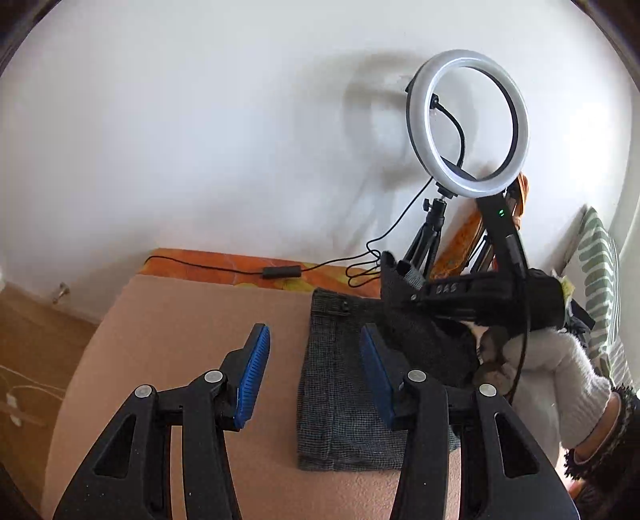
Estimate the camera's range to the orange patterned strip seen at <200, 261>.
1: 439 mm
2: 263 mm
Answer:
1
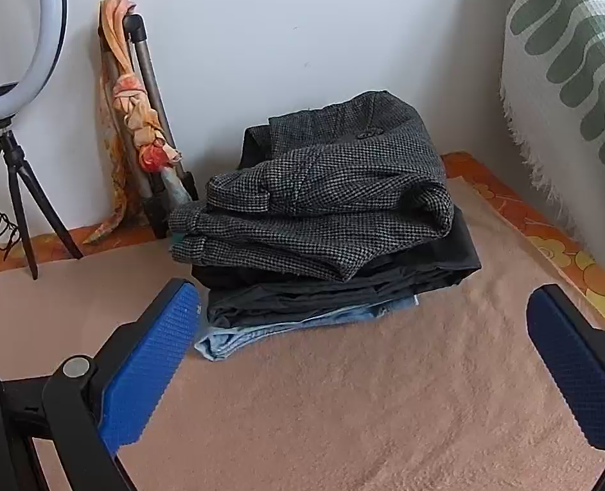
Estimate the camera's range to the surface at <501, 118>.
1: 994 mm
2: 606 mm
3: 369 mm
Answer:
2
